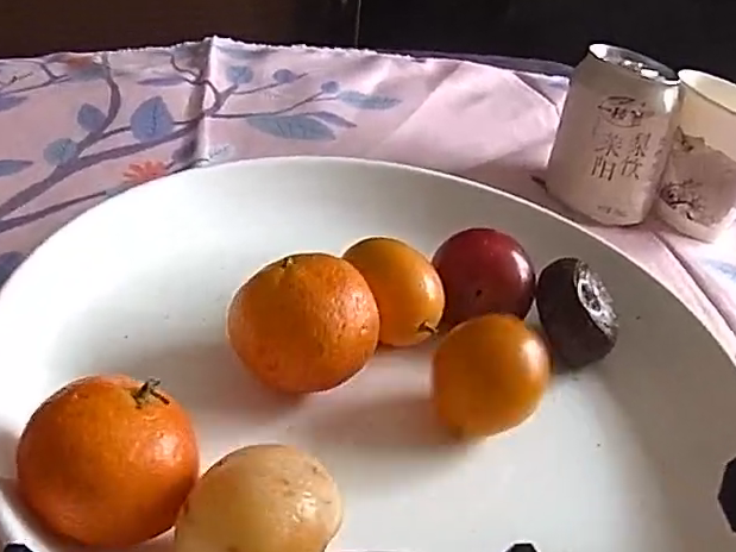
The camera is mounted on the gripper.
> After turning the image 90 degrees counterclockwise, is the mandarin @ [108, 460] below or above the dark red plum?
Below.
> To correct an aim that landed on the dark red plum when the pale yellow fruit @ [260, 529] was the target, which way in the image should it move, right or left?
Left.
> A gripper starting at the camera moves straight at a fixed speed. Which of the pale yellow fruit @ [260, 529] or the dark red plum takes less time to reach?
The pale yellow fruit.
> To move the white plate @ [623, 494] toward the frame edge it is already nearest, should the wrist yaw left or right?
Left.
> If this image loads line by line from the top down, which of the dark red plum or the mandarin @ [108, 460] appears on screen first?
The dark red plum.
